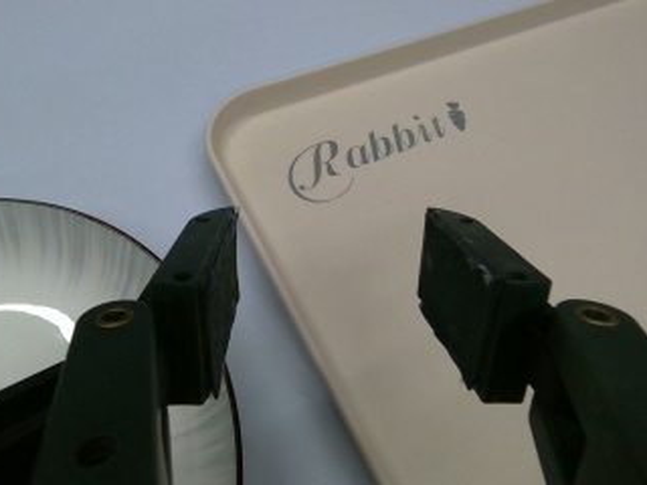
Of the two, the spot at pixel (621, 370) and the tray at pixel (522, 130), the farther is the tray at pixel (522, 130).
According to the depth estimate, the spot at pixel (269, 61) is 237 mm from the camera.
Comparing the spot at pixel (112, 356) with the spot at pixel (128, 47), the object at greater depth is the spot at pixel (128, 47).
